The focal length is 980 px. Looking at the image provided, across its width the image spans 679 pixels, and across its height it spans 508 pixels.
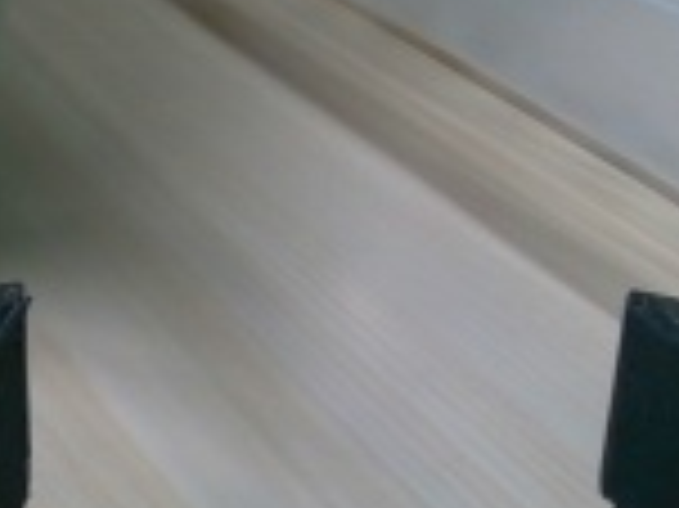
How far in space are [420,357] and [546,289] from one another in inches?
1.12

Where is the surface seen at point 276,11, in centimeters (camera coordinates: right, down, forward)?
(-1.8, -6.5, 26.4)

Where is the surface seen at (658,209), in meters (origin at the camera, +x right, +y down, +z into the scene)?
(0.063, -0.009, 0.205)

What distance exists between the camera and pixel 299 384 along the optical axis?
0.187m

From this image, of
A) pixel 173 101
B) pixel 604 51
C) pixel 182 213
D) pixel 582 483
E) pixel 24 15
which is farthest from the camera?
pixel 24 15

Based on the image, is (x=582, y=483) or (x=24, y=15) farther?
(x=24, y=15)

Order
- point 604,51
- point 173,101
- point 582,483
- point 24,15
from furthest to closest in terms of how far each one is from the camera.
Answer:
point 24,15 > point 173,101 > point 604,51 > point 582,483

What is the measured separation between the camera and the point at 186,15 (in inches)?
10.51

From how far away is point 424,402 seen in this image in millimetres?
181

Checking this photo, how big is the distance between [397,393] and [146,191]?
8.0cm

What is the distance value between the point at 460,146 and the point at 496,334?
0.169 ft

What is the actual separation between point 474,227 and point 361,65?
0.060m

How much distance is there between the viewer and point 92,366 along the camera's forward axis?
194 millimetres

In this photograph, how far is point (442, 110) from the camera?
23.1 centimetres

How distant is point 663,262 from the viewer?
0.197 metres

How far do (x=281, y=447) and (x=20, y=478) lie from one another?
9.1 centimetres

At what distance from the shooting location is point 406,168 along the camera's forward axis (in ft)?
0.723

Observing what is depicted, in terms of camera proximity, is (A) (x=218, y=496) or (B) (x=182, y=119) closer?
(A) (x=218, y=496)

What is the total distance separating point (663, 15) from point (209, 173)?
102mm

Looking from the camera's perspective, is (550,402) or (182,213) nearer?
(550,402)

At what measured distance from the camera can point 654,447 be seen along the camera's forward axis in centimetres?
9.3

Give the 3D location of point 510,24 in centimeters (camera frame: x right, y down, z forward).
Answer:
(3.4, -4.7, 20.9)

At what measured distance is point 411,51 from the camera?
24.6 cm
